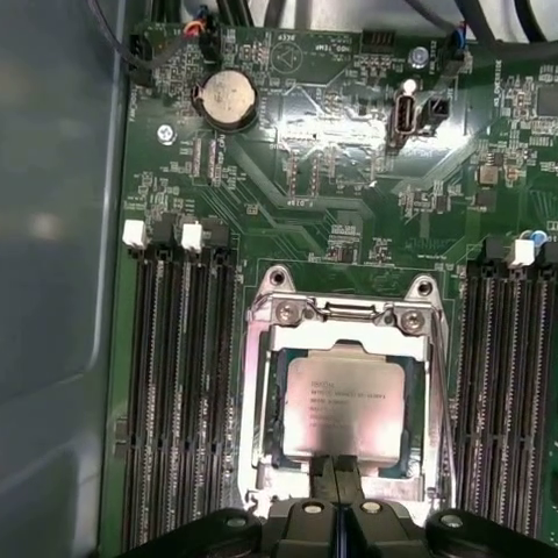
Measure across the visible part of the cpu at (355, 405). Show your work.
Real size ≈ 4.5 cm
Edges: (283, 398), (404, 410)
Size in the image = sqrt((404 - 283)^2 + (410 - 398)^2) = 122 px
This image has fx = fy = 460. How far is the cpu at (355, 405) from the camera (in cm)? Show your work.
Distance = focal length * real size / size in the image = 460 * 4.5 / 122 = 17.0 cm
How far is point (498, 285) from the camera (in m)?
0.17
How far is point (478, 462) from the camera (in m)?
0.17
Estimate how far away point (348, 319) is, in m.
0.17
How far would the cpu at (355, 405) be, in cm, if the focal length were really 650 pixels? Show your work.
Distance = focal length * real size / size in the image = 650 * 4.5 / 122 = 24.0 cm
